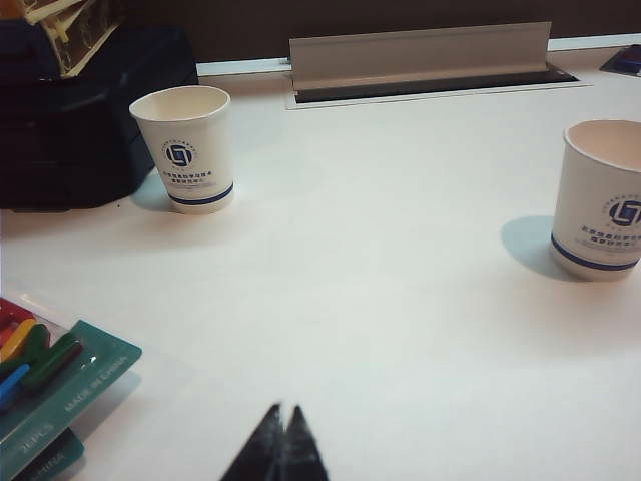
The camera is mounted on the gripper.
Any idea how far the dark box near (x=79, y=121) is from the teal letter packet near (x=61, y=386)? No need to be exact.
22 cm.
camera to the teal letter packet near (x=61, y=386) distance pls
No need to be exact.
21 cm.
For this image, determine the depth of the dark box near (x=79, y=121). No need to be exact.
35 cm.
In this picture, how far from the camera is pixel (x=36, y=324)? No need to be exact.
23 cm.
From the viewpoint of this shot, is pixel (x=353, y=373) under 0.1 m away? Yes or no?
No.
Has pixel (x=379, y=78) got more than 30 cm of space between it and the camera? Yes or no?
Yes.
